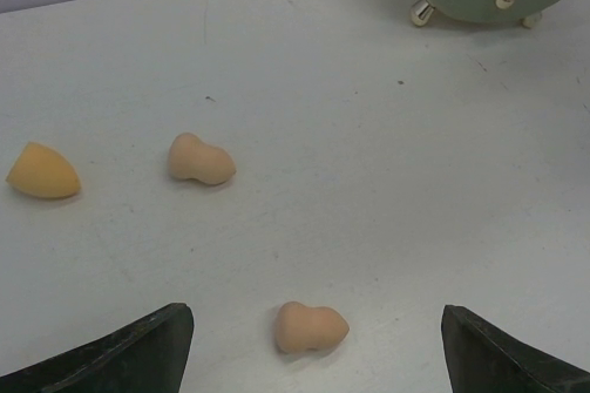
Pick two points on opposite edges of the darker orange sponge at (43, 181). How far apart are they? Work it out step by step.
True size ≈ 3.9 cm
Edges: (36, 197), (58, 153)
Size in the image = √((58 - 36)² + (197 - 153)²) = 49 px
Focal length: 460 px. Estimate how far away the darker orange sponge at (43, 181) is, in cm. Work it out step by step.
Distance = focal length × true size / size in the image = 460 × 3.9 / 49 = 36.6 cm
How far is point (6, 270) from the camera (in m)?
0.351
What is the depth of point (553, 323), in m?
0.413
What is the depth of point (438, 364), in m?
0.379
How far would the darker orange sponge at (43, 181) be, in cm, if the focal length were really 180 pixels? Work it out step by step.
Distance = focal length × true size / size in the image = 180 × 3.9 / 49 = 14.3 cm
